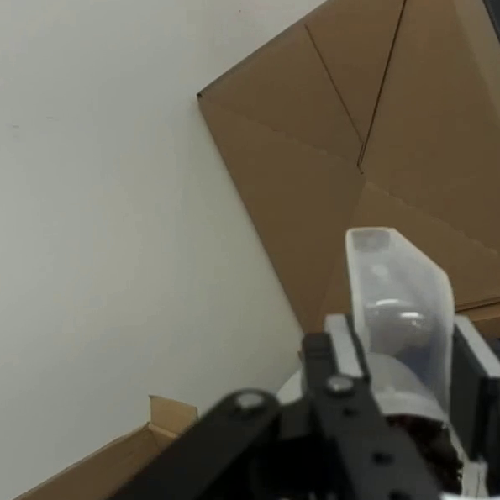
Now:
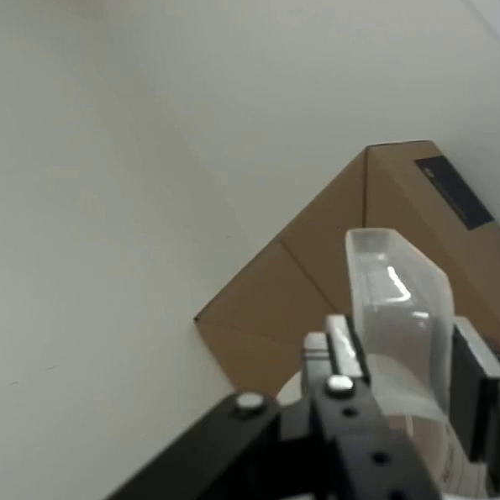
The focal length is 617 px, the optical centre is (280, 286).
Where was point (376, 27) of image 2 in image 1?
out of view
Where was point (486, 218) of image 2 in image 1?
out of view
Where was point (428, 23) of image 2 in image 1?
out of view
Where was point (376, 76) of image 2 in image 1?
out of view
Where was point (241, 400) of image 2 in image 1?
on the gripper
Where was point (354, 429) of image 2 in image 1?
on the gripper
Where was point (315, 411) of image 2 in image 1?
on the gripper
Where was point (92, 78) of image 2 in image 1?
out of view
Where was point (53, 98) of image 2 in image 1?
out of view
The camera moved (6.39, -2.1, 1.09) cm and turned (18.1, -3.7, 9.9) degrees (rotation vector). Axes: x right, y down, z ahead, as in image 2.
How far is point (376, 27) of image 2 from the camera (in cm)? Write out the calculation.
Same point in image 1: out of view, so can't triangulate
Depth ≈ 123.0 cm
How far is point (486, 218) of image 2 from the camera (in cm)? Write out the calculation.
Same point in image 1: out of view, so can't triangulate
Depth ≈ 115.4 cm
